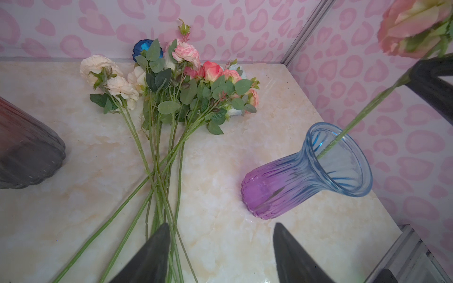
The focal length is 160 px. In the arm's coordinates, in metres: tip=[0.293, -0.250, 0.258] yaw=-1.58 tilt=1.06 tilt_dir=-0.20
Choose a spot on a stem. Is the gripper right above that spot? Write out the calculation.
Stem: pixel (136, 191)
Spot straight below the gripper: (175, 245)
Offset right in the image ≈ -0.086 m
Offset up in the image ≈ 0.081 m
Image right, in the arm's axes = (cos(yaw), sin(yaw)) = (cos(-1.58), sin(-1.58)) = (-0.009, -1.000)
Image up, in the arm's axes = (-sin(yaw), cos(yaw)) = (1.000, -0.009)
Move = offset right · image right + offset up · image up = -0.086 · (-0.009, -1.000) + 0.081 · (1.000, -0.009) = (0.082, 0.085) m
New position = tip + move = (0.293, -0.250) + (0.082, 0.085) = (0.375, -0.165) m
Distance to move = √(0.082² + 0.085²) = 0.118 m
Lined up (within 0.02 m)? 0.118 ≥ 0.02, so no
